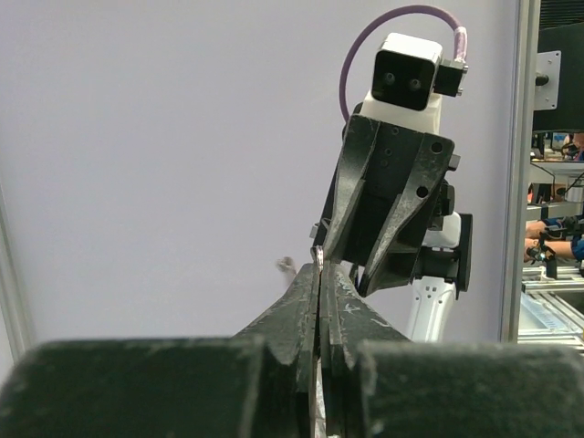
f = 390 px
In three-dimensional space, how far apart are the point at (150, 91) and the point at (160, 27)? about 11.4 cm
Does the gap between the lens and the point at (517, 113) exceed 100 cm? no
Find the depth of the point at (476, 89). about 68.5 cm
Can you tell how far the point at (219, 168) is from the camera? about 77.6 cm
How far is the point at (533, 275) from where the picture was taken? about 118.9 cm
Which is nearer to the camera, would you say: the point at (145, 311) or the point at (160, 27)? the point at (160, 27)
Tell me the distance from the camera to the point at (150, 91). about 76.1 cm
